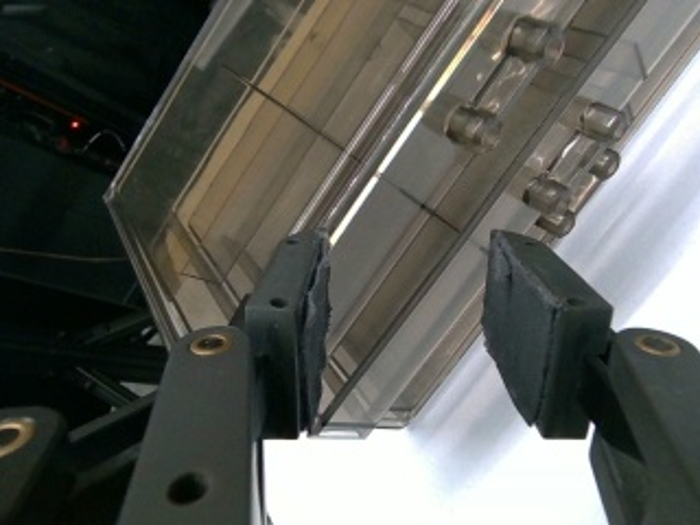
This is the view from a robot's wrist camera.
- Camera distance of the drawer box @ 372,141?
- about 11.6 cm
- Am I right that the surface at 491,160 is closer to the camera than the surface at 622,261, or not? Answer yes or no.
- yes
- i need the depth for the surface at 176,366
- about 6.8 cm
